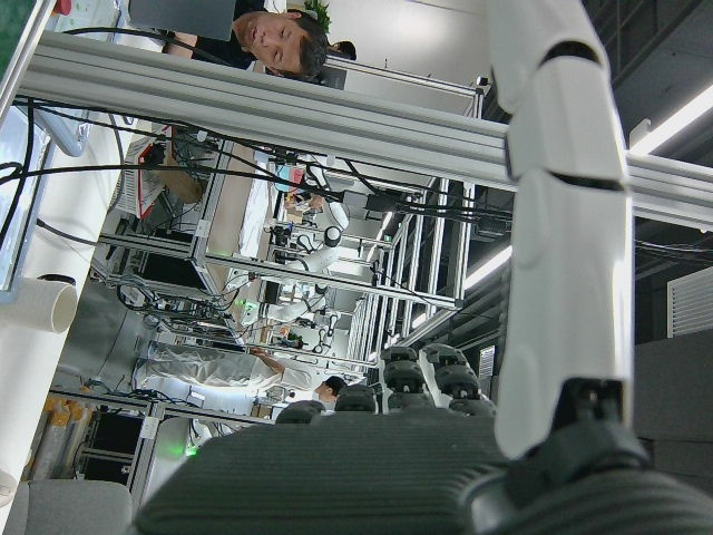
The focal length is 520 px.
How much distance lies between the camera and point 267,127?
50.8 cm

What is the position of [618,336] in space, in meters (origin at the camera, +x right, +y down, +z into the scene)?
(0.035, 0.009, 0.069)

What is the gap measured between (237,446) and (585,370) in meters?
0.056

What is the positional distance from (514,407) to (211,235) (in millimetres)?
2292

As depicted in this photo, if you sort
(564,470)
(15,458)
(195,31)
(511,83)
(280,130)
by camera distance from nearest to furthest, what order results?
(564,470) < (511,83) < (280,130) < (15,458) < (195,31)

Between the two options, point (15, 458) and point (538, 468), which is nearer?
point (538, 468)

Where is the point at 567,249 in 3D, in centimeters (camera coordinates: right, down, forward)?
(2.9, -0.3, 7.3)

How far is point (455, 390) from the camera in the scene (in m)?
0.186

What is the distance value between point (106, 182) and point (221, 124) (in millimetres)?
748

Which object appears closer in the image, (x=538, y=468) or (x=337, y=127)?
(x=538, y=468)

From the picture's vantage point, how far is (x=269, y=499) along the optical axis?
75 millimetres

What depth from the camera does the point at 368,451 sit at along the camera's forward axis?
8.5cm

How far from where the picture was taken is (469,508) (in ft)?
0.238

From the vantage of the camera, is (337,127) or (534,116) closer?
(534,116)

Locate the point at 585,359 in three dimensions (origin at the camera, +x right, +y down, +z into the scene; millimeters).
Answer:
(30, 12, 68)

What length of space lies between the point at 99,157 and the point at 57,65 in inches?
24.74

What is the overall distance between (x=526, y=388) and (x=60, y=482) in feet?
5.162

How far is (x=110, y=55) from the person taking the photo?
1.647 feet

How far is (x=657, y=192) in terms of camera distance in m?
0.541

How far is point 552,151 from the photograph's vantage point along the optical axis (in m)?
0.076

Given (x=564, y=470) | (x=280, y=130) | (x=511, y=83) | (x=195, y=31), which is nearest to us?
(x=564, y=470)

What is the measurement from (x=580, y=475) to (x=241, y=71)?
20.54 inches

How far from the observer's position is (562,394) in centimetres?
7.0
